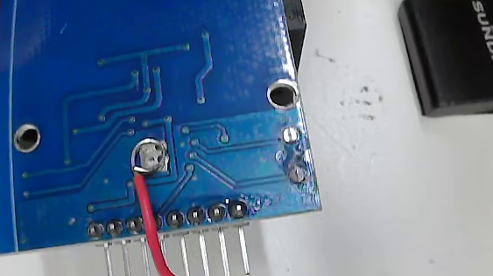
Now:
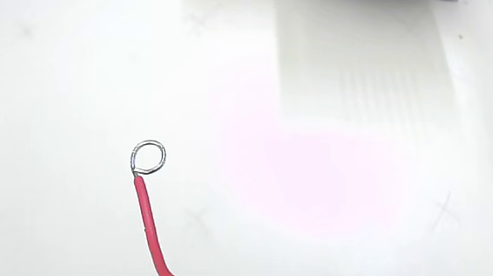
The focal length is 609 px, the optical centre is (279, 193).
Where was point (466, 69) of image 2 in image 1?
[295, 251]
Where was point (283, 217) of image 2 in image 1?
out of view
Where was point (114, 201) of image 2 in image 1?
out of view
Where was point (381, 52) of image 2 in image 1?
[169, 248]
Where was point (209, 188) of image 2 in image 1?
out of view
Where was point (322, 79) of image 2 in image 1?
out of view
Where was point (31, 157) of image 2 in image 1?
out of view
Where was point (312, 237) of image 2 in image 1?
out of view
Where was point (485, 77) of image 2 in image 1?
[325, 258]
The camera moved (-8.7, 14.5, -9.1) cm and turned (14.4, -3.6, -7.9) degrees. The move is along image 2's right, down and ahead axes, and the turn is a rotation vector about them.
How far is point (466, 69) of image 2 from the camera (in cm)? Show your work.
Same point in image 1: (295, 251)
Lens distortion: too large to triangulate
Estimated depth ≈ 30.3 cm
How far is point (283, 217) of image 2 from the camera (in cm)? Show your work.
Same point in image 1: out of view, so can't triangulate
Estimated depth ≈ 26.3 cm
